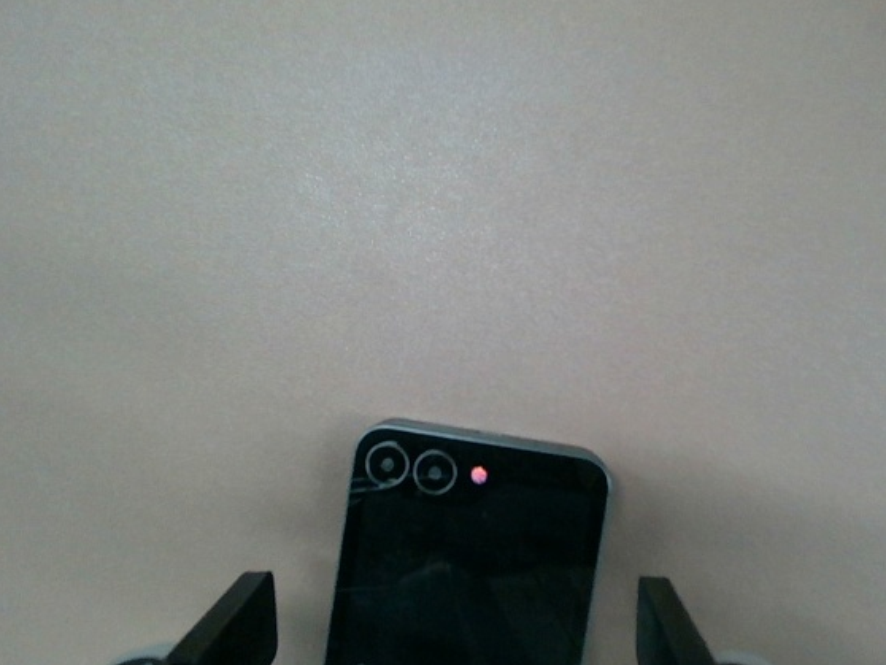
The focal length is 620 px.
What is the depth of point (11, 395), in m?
0.183
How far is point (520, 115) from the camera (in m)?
0.177
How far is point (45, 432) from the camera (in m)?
0.183
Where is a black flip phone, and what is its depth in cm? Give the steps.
Location: (469, 554)
Edges: (340, 558), (589, 598)
Size in the image = √((589 − 340)² + (598 − 558)²) = 252 px
Actual size ≈ 6.9 cm
Depth = focal length × actual size ÷ size in the image = 620 × 6.9 ÷ 252 = 17.0 cm
